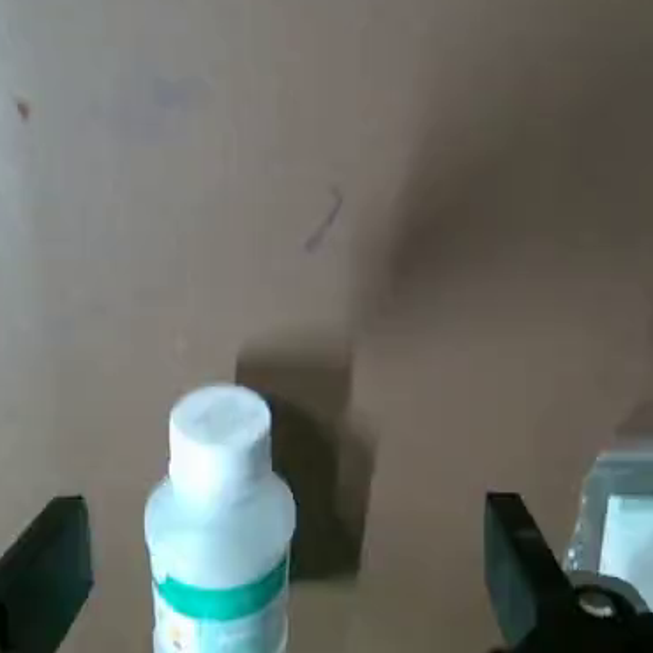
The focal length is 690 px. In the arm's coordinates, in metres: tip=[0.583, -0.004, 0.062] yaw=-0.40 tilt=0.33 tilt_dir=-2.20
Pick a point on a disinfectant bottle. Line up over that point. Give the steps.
Disinfectant bottle: at (219, 516)
Where the gripper would land: (318, 358)
Error right in the picture ≈ -0.026 m
Error up in the picture ≈ -0.033 m
Picture right, in the arm's axes = (cos(yaw), sin(yaw)) = (cos(-0.40), sin(-0.40)) = (0.921, -0.389)
Picture up, in the arm's axes = (-sin(yaw), cos(yaw)) = (0.389, 0.921)
Move = error right × picture right + error up × picture up = -0.026 × (0.921, -0.389) + (-0.033) × (0.389, 0.921) = (-0.037, -0.020) m
Goal = tip + move = (0.583, -0.004) + (-0.037, -0.020) = (0.546, -0.024) m
Length of the move = √((-0.037)² + (-0.020)²) = 0.042 m
Lined up before moving (within 0.02 m)? 0.042 ≥ 0.02, so no
